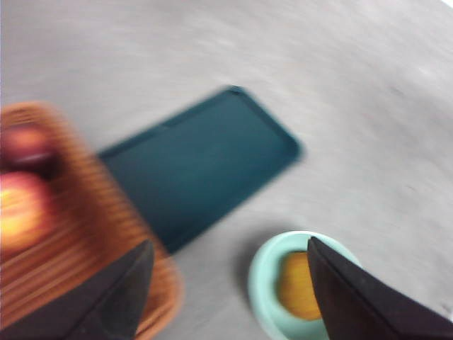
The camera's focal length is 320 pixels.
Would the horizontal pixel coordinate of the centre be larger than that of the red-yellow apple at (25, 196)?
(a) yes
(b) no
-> a
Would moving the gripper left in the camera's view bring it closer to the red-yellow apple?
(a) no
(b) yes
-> b
